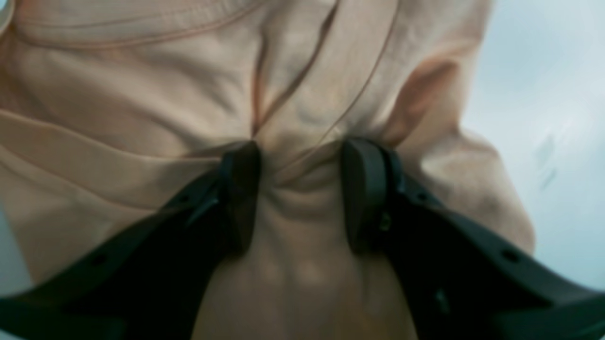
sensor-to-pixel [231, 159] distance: 9 centimetres
